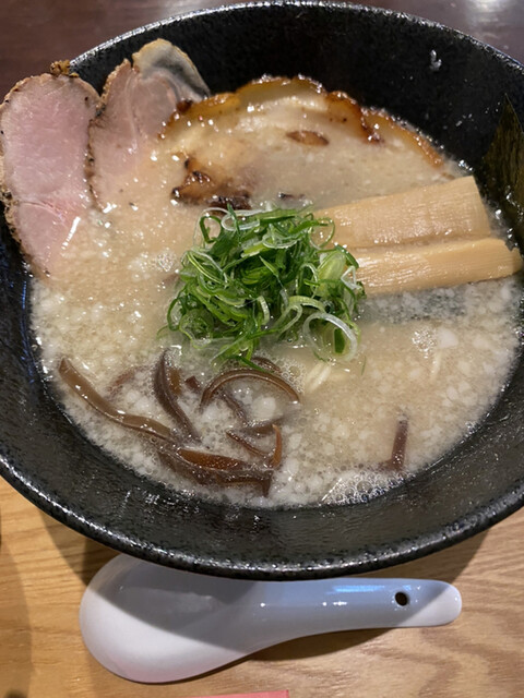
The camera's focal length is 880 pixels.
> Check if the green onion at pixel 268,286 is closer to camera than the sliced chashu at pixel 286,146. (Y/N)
Y
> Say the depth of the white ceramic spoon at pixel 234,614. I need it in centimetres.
I'd say 28.8cm.
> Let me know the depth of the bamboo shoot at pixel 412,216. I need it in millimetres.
Around 344mm.
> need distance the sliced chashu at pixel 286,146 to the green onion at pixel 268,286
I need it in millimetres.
Just about 97mm.
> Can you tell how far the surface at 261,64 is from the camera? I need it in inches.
That's 15.2in.
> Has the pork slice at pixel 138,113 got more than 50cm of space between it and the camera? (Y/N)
N
